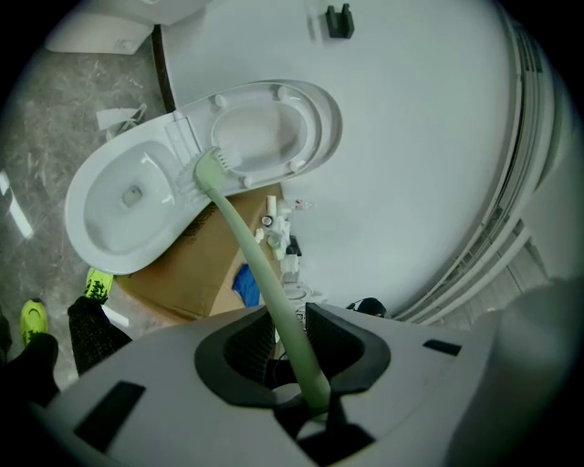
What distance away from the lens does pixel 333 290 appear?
1.669m

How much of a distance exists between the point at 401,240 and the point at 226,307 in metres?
1.402

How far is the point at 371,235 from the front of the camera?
41.64 inches

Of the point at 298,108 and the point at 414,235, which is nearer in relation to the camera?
the point at 298,108

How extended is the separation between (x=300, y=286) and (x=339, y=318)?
1.156m

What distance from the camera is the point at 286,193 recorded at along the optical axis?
889 millimetres

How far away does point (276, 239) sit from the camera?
0.700 metres

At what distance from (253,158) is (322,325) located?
62.1cm

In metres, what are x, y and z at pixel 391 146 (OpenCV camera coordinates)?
(0.593, -0.531, 0.633)

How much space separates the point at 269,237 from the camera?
27.40 inches

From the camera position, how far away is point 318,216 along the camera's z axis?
979mm

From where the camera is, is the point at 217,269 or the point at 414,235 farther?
the point at 414,235

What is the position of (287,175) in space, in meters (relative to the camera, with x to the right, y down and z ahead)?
(-0.020, -0.242, 0.533)

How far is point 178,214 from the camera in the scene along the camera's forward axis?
41.8cm

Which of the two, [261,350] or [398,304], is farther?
[398,304]

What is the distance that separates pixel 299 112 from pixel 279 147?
170mm

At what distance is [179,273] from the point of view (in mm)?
336
